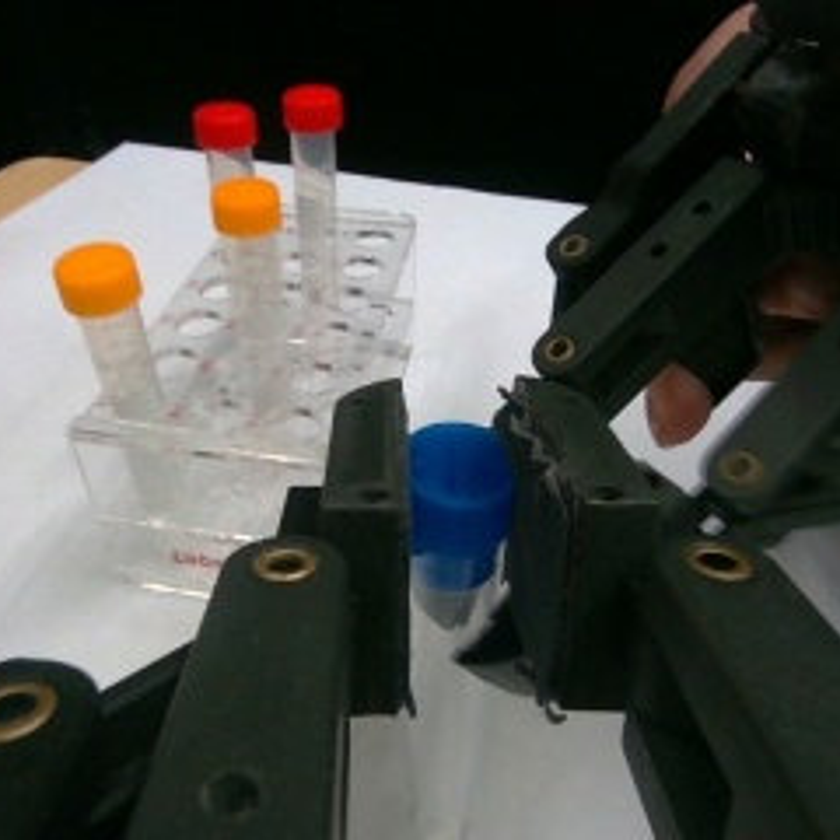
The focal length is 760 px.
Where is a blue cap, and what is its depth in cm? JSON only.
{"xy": [460, 460], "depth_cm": 9.9}
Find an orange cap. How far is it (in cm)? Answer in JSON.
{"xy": [99, 281], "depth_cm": 19.4}
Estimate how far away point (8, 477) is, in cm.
30.8
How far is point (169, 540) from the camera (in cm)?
25.0
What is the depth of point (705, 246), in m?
0.131
